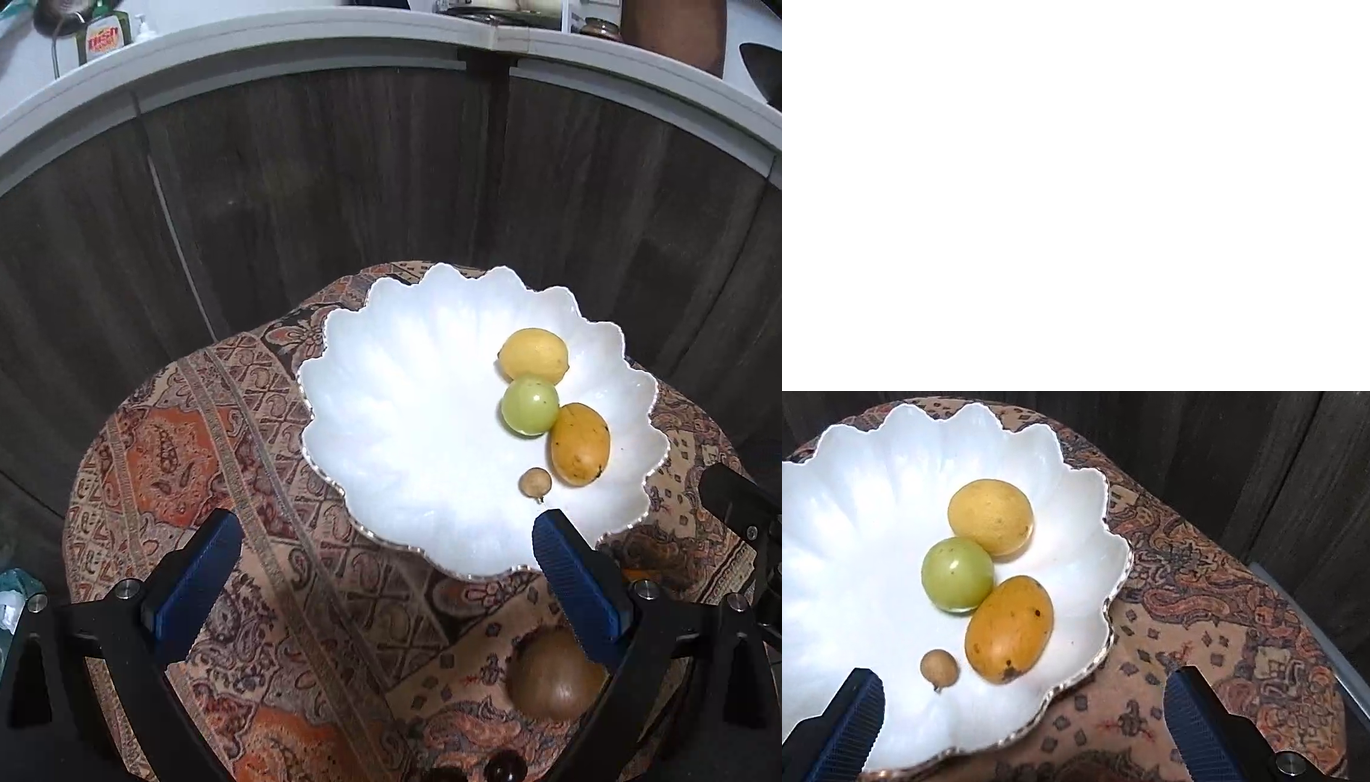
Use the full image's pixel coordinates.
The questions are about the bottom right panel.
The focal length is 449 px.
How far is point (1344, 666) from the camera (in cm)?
31.7
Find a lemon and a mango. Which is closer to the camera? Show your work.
Lemon: pixel (990, 517), depth ≈ 29.6 cm
Mango: pixel (1008, 628), depth ≈ 25.1 cm
Comparison: 25.1 < 29.6
Answer: mango
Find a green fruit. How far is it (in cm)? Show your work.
Pixel: (957, 575)
Edge pixels: (930, 600), (983, 550)
Size in the image = √((983 − 930)² + (600 − 550)²) = 73 px
True size ≈ 4.8 cm
Distance from the camera = focal length × true size ÷ size in the image = 449 × 4.8 ÷ 73 = 29.5 cm
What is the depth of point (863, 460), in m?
0.349
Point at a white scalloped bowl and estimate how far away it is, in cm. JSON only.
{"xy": [786, 575], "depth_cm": 30.4}
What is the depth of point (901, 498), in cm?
35.8
